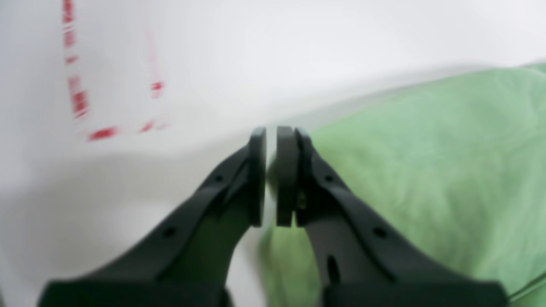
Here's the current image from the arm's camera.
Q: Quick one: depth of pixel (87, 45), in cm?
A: 22.7 centimetres.
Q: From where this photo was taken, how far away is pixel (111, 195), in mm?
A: 210 millimetres.
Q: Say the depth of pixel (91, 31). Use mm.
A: 228 millimetres.
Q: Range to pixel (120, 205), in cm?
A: 20.8 centimetres.
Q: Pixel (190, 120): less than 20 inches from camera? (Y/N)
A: Y.
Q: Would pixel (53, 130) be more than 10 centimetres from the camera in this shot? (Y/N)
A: Y.
